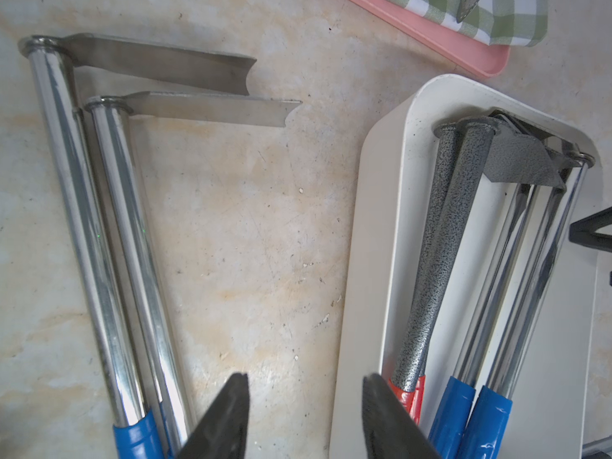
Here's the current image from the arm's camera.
Prompt: Give me the in-plane correction for aiming the gripper at the pink tray located at (x=482, y=58). [centimeters]
Response: Right by 21.6 centimetres, up by 9.4 centimetres

Prompt: How far ahead along the tool axis is the pink tray located at (x=482, y=58) from the TCP (centimeters)?
Response: 30.4 centimetres

